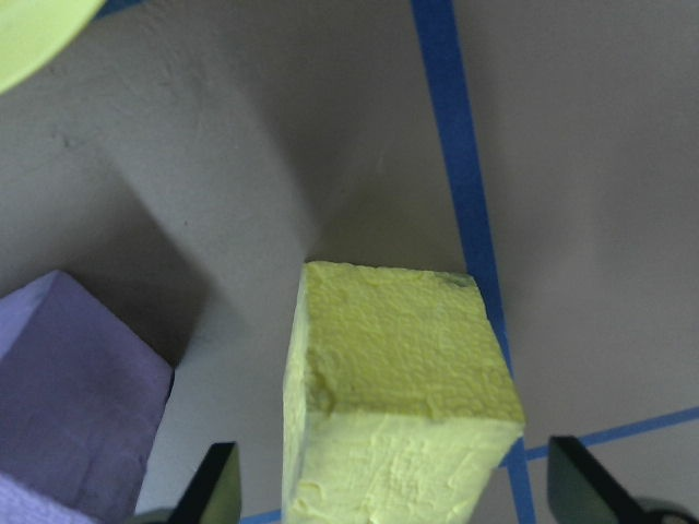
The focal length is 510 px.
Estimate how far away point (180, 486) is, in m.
0.243
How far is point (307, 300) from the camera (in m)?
0.152
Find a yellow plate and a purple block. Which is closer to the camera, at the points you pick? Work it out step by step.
Yellow plate: pixel (37, 27), depth: about 10.9 cm
Purple block: pixel (85, 388), depth: about 15.0 cm
Compare the depths: 10.9 < 15.0
Closer: yellow plate
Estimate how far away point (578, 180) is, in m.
0.161
